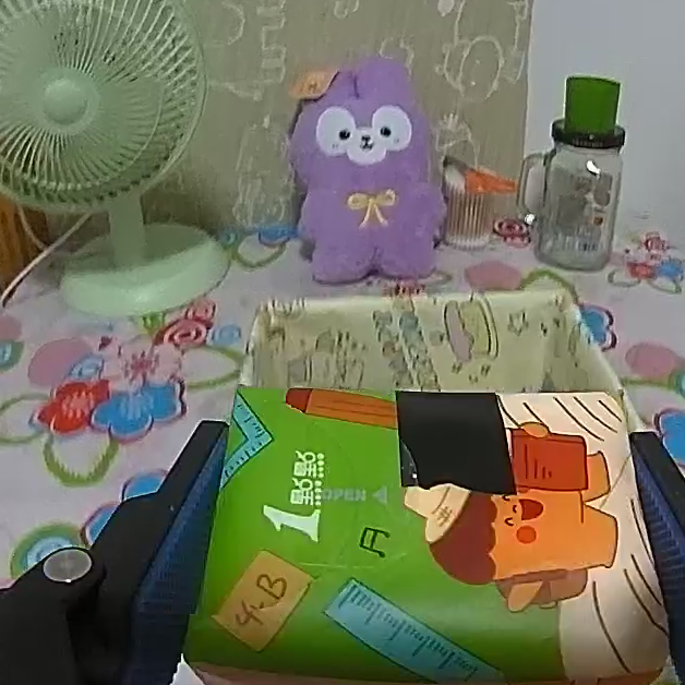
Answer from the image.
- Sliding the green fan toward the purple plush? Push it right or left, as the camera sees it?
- Right
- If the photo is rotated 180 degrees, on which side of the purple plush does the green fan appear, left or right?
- Right
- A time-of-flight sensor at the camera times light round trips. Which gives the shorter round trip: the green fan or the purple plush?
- The green fan
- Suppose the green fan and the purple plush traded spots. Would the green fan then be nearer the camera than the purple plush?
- No
